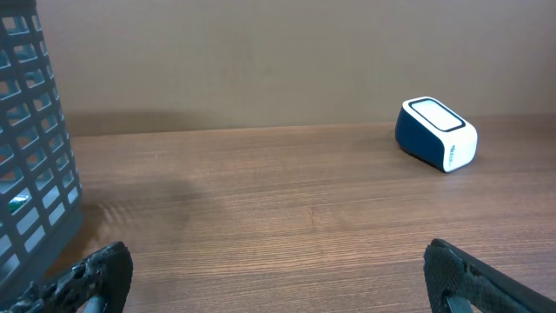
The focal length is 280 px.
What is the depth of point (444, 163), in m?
0.45
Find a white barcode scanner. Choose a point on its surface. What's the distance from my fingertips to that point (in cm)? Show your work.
Where the fingertips would meet: pixel (276, 257), depth ≈ 9.5 cm
White barcode scanner: pixel (435, 134), depth ≈ 45.0 cm
Forward = object depth - fingertip depth = 45.0 - 9.5 = 35.5 cm
Right of the fingertips ≈ 25.2 cm
Down from the fingertips ≈ -7.0 cm
Distance = √(forward² + right² + down²) = √(35.5² + 25.2² + (-7.0)²) = 44.1 cm
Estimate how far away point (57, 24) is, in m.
0.51
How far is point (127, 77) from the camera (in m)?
0.57
